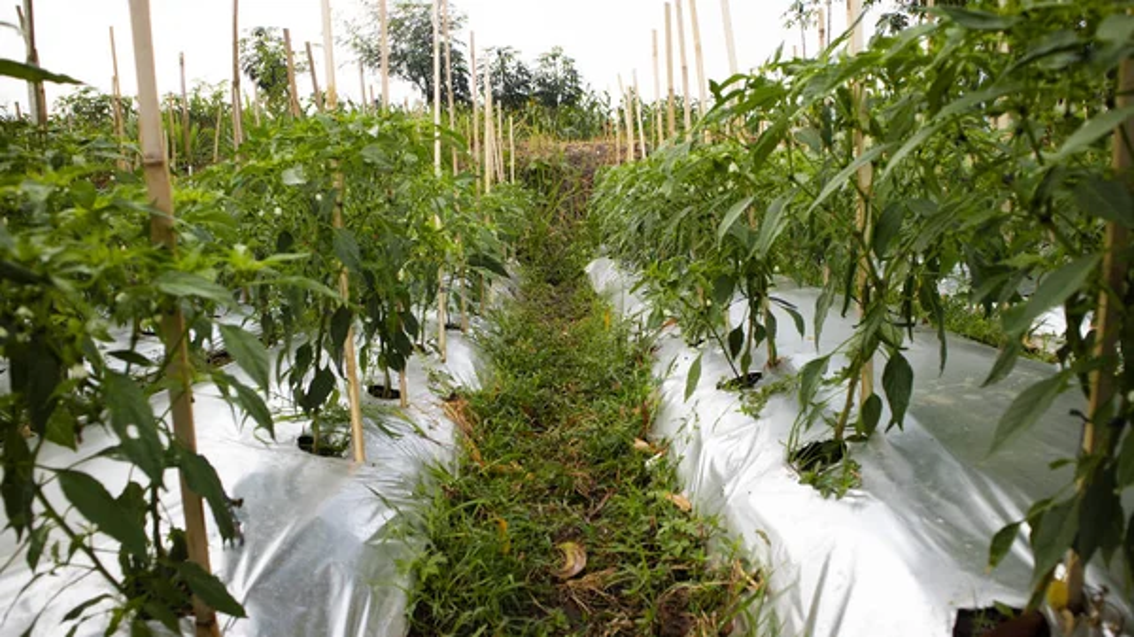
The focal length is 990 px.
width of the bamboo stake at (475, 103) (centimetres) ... 2.8
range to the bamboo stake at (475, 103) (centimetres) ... 485.4
